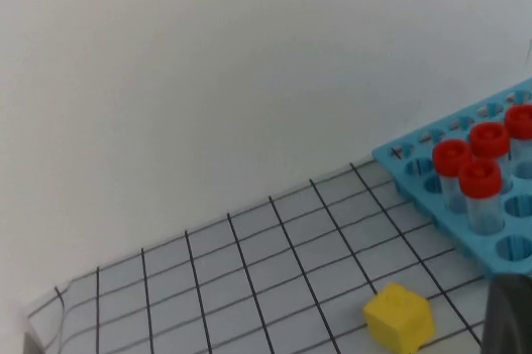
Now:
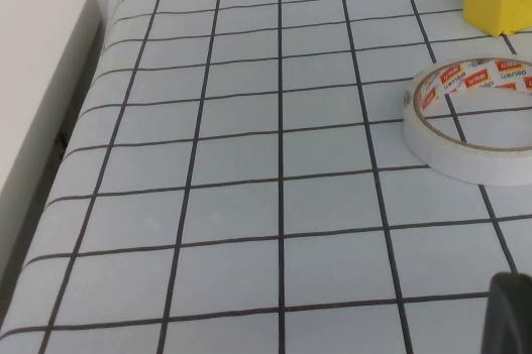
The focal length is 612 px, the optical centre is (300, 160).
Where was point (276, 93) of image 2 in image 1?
out of view
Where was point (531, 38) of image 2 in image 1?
[434, 353]
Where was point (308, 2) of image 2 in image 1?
[235, 342]
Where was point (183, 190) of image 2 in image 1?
out of view
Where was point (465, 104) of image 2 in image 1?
out of view
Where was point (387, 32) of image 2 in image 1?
out of view
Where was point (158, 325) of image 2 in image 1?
out of view
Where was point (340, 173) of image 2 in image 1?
out of view
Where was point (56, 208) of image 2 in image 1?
out of view
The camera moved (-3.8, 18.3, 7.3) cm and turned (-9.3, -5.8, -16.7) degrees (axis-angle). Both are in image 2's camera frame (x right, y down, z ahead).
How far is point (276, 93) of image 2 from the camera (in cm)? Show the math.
In image 1: out of view, so can't triangulate
Depth ≈ 39.3 cm
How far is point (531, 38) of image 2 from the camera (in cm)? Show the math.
In image 1: (434, 353)
Lens distortion: small
Without the rotation = (434, 353) rotated by (9.3, 5.8, 16.7) degrees = (446, 291)
Shift in y = 291 − 38 = 253 px
Pixels from centre = 291 − 160 = 131 px
Depth = (focal length × move down − pixels from centre × move ahead) / shift = (612 × 18.3 − 131 × 7.3) / 253 = (11199.6 − 956.3) / 253 = 10243.3 / 253 = 40.5 cm
